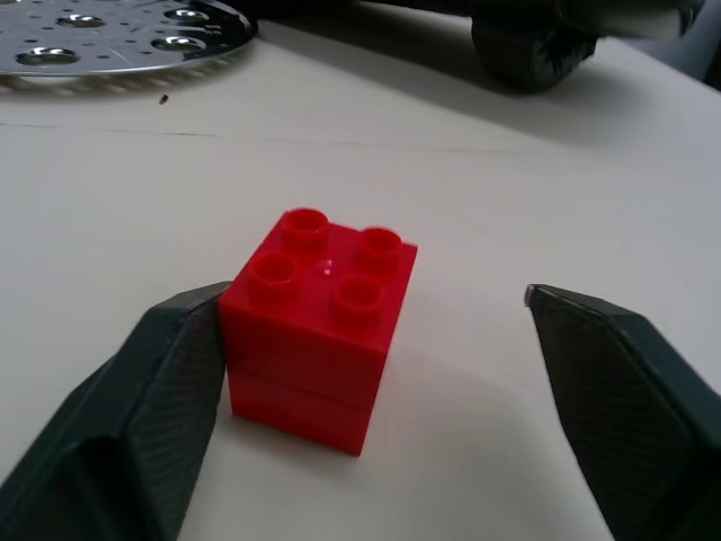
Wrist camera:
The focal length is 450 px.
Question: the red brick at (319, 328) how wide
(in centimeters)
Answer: 3.1 cm

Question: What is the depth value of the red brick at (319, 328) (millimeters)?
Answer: 76 mm

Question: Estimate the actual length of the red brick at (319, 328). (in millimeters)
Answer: 47 mm

